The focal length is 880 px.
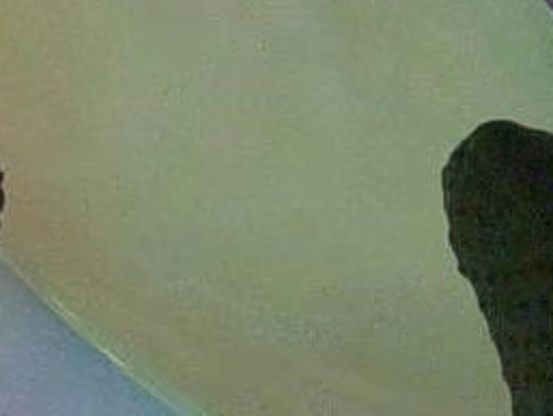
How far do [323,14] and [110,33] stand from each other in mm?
80

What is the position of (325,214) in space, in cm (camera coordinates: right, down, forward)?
(1.1, 0.1, 20.3)

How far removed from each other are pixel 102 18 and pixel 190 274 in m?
0.068

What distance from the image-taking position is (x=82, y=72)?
7.09 inches

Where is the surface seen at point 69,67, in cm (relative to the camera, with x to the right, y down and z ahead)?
(-4.3, -2.9, 17.8)

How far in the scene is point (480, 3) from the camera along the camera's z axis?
0.977 ft

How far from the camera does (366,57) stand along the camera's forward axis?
25.2 centimetres

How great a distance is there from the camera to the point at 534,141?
98mm

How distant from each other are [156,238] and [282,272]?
1.17 inches

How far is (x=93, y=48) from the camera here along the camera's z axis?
0.187 meters

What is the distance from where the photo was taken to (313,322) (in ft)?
0.583

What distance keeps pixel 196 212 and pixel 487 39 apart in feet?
0.488

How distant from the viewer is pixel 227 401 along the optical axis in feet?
0.500

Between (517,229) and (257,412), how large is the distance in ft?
0.251

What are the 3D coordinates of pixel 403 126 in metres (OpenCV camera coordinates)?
(0.033, -0.022, 0.243)

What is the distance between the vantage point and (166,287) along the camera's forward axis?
0.520ft

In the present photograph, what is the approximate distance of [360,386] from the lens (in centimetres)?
17.5

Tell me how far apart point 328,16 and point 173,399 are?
0.467 feet
